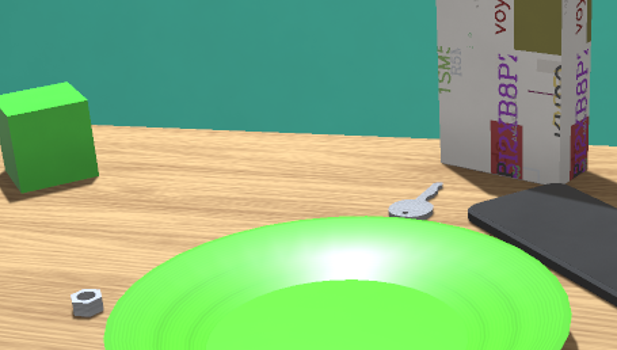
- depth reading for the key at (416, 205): 702 millimetres
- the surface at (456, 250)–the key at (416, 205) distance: 95 millimetres
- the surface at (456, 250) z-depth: 610 millimetres
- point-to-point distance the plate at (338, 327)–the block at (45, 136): 308 millimetres
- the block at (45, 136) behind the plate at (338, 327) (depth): 215 millimetres
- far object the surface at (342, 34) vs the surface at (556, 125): The surface at (342, 34)
